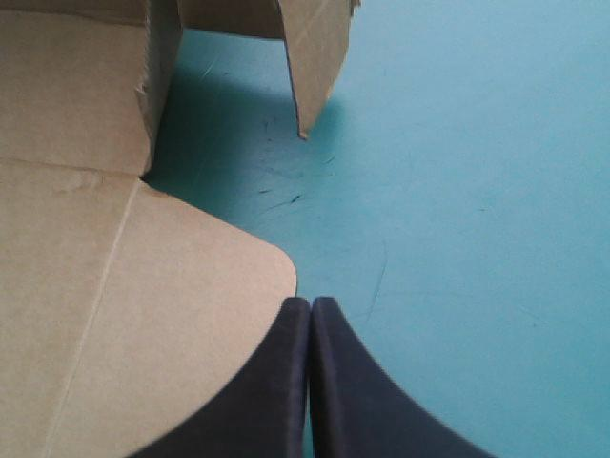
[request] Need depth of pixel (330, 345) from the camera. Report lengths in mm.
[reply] Close to 93mm.
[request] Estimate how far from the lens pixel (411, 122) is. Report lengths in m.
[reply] 0.268m, roughly.
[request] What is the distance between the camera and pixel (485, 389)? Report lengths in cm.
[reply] Around 21.2cm.
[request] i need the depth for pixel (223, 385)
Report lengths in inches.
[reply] The depth is 8.4in.
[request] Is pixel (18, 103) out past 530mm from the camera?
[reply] No
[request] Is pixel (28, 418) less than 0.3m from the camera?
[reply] Yes
